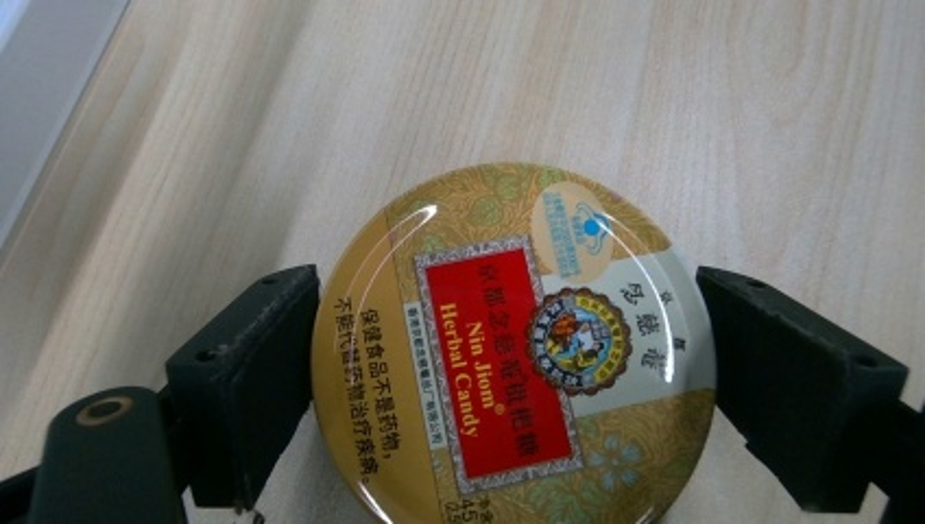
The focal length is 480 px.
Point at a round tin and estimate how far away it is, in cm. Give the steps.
Location: (515, 365)
Edges: (313, 342), (712, 342)
Size in pixels = 712 - 313 = 399 px
True size ≈ 6.2 cm
Distance = focal length * true size / size in pixels = 480 * 6.2 / 399 = 7.5 cm
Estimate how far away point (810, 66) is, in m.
0.122
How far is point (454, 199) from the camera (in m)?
0.087
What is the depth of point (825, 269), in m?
0.111
